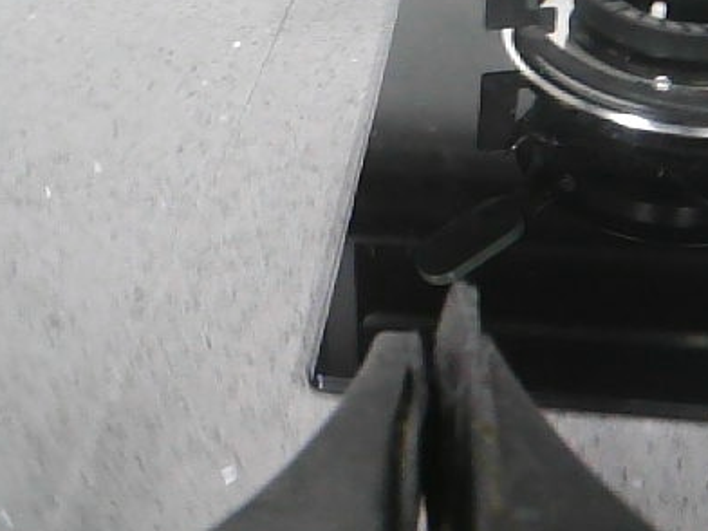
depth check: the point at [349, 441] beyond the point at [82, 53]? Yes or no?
No
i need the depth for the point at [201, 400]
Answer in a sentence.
Seen from the camera, the point at [201, 400] lies at a depth of 29 centimeters.
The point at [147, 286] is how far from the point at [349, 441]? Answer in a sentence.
The direct distance between the point at [349, 441] and the point at [147, 286] works out to 24 centimeters.
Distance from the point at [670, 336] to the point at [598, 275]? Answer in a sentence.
The straight-line distance between the point at [598, 275] and the point at [670, 336] is 4 centimeters.
